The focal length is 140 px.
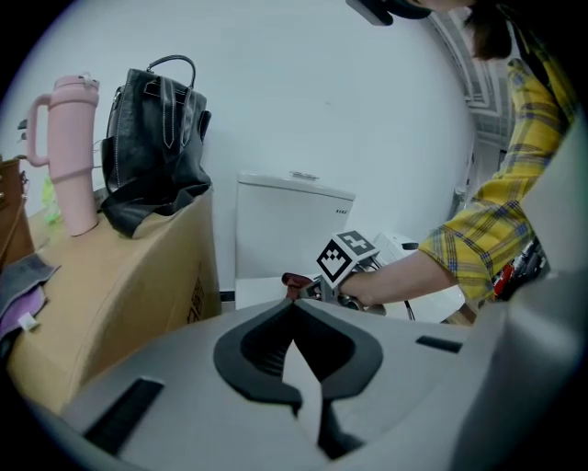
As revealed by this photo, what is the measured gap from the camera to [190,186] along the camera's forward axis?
11.30 inches

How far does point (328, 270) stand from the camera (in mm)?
217

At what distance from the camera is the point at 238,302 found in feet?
1.031

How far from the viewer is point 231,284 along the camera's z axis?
684 millimetres

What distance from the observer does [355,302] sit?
211 mm

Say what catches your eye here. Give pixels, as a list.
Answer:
- black handbag [152,139]
- pink tumbler [69,157]
- sleeve [496,231]

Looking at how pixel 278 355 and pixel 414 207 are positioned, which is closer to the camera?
pixel 278 355

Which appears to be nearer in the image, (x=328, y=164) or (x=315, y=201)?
(x=315, y=201)

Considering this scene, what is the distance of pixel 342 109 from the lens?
1.469 ft

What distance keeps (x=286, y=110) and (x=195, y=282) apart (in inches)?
24.14

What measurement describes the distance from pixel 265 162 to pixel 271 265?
1.204 feet

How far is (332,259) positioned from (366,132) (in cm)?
66.5

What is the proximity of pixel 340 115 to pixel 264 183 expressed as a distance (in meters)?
0.484

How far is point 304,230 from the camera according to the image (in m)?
0.407

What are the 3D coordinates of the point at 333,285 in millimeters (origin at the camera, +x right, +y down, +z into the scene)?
(63, 82, 207)

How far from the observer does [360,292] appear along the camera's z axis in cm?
20.6

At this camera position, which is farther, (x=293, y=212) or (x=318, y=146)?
(x=318, y=146)

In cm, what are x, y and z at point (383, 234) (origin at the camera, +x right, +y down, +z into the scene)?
(57.8, 0.0, 79.9)
